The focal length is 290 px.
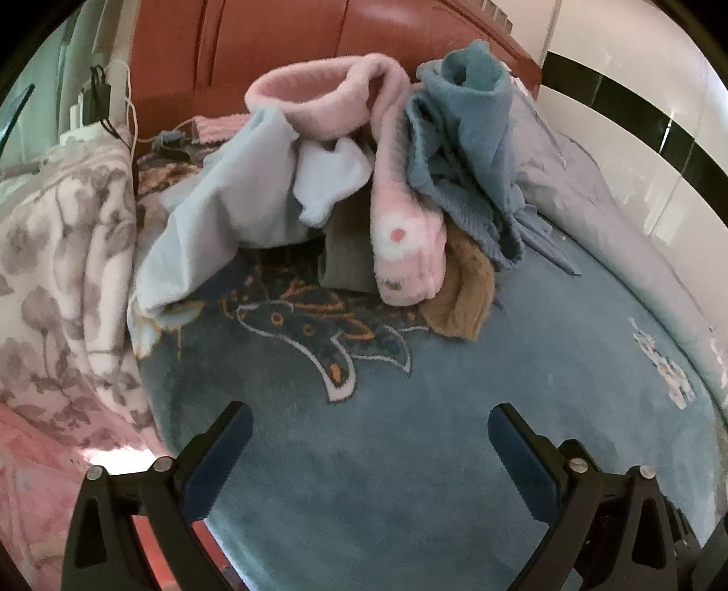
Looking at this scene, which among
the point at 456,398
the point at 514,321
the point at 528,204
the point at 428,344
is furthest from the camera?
the point at 528,204

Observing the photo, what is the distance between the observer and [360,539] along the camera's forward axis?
0.090 m

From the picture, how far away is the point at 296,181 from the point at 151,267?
0.349ft

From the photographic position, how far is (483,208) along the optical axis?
0.201 meters

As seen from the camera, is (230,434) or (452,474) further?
(452,474)

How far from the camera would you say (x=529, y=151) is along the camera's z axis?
0.518 meters

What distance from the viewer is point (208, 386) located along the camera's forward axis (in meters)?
0.131

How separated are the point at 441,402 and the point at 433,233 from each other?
100 mm

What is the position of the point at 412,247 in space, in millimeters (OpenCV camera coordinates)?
(27, -28, 160)

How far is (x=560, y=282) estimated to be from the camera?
0.308 meters

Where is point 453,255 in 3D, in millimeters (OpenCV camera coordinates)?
(66, -30, 201)

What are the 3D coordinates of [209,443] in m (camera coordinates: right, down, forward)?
(-0.048, 0.045, 0.070)

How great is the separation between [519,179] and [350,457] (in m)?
0.611

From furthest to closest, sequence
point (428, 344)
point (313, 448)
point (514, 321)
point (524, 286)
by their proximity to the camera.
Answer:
1. point (524, 286)
2. point (514, 321)
3. point (428, 344)
4. point (313, 448)

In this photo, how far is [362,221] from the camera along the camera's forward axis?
17.4cm

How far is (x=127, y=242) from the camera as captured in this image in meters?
0.167

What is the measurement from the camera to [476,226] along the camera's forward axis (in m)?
0.187

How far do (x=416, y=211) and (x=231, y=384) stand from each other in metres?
0.142

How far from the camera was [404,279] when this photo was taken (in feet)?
0.556

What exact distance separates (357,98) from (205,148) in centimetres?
34.9

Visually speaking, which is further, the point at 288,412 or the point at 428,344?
the point at 428,344

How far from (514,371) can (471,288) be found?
0.068m

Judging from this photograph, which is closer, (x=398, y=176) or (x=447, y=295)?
(x=398, y=176)
